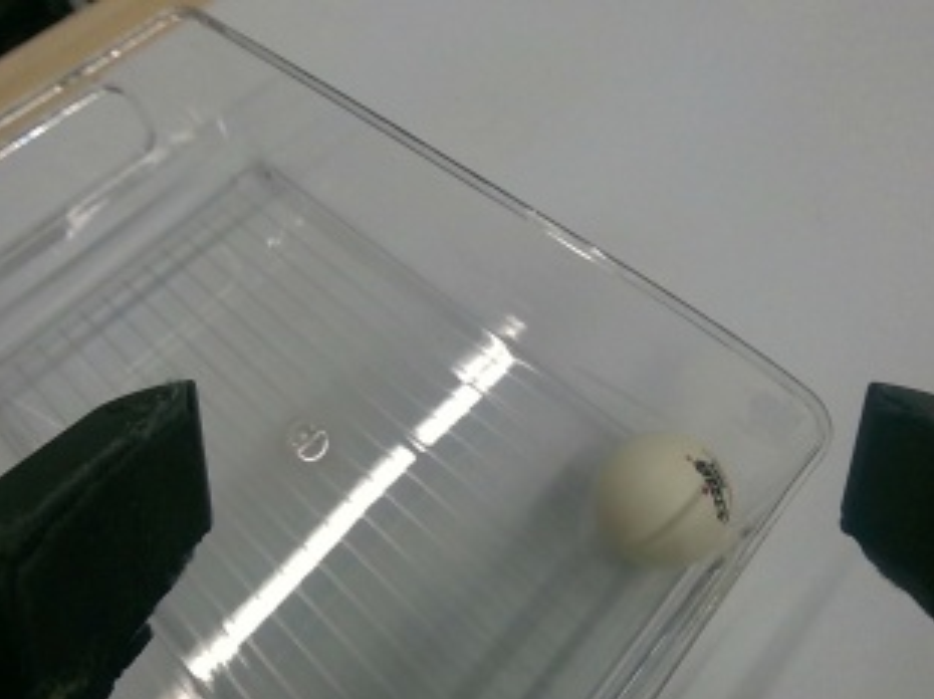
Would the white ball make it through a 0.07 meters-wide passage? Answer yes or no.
Yes
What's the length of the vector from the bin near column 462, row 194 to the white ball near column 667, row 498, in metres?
It comes to 0.170 meters.
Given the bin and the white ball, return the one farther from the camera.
My answer is the bin.
